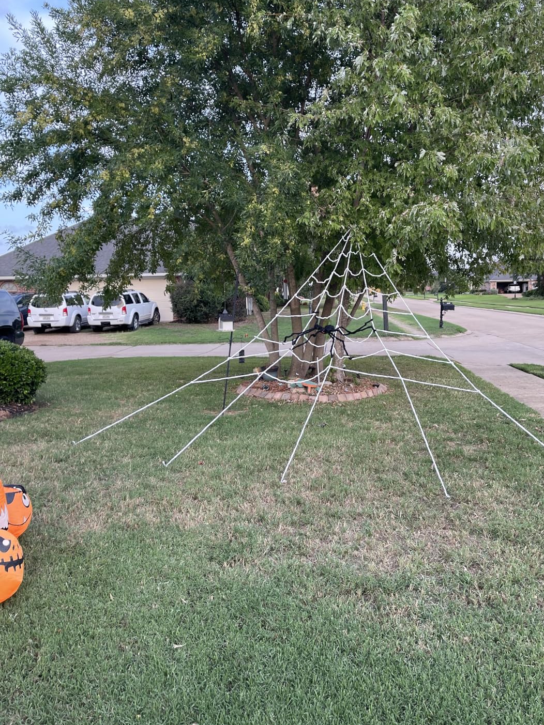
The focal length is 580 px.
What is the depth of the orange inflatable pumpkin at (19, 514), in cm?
364.6
